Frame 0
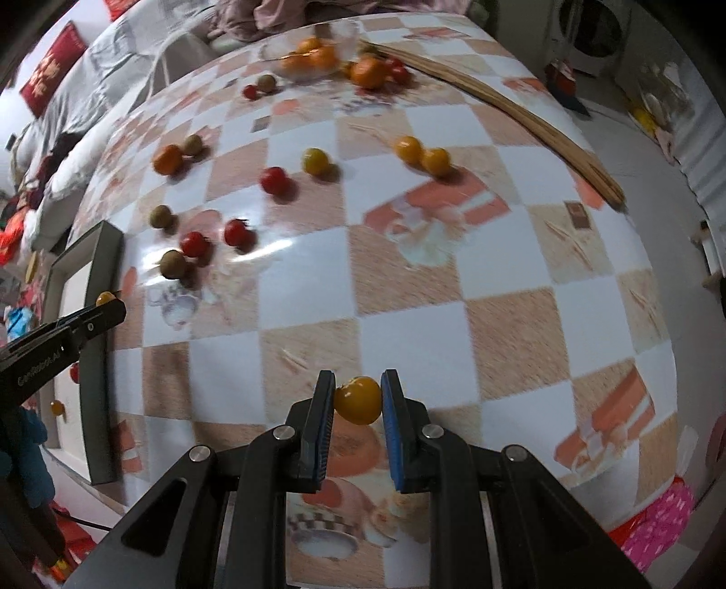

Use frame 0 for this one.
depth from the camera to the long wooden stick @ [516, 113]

Roughly 178 millimeters.

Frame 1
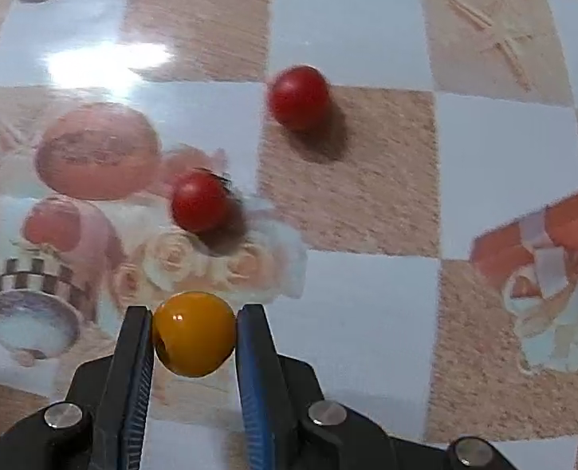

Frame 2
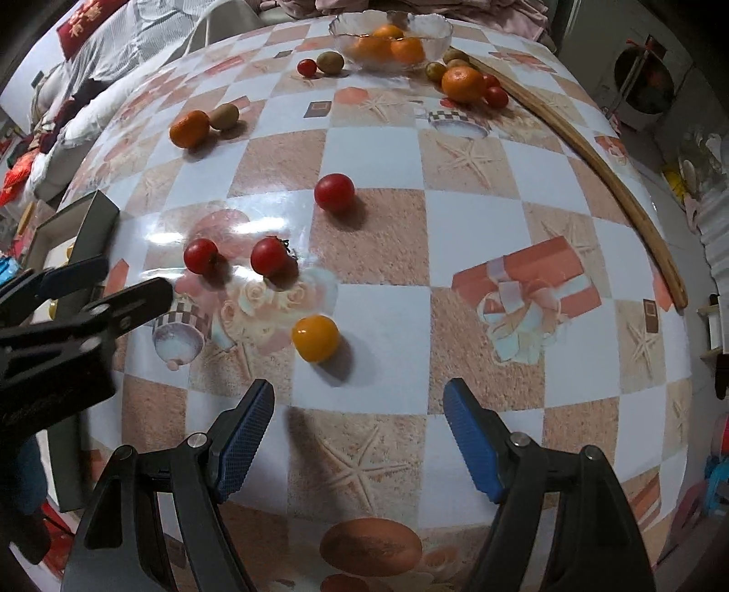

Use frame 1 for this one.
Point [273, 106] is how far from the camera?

The camera is 166 millimeters from point [273, 106].

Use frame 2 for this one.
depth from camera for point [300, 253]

It's 152 millimeters away.

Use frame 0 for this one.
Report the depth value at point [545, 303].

151 millimeters.

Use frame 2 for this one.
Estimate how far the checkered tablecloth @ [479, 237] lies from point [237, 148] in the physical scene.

They're about 192 millimeters apart.

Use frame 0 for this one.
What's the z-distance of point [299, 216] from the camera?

196 millimeters or so.

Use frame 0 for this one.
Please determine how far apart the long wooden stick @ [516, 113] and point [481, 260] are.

Looks like 165 millimeters.

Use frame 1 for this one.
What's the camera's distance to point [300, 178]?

Point [300, 178] sits about 175 millimeters away.

